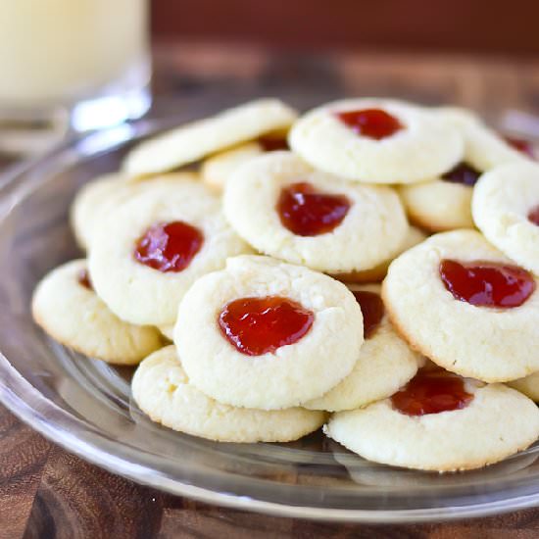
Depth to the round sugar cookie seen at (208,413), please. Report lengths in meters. About 0.32 m.
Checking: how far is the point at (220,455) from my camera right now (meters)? Maybe 0.31 m.
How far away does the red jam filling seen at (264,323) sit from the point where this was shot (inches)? It's 13 in away.
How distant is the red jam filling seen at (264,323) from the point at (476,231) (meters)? About 0.07 m, straight-line.
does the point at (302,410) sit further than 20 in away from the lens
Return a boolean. False
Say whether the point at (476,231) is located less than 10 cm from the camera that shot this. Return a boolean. False
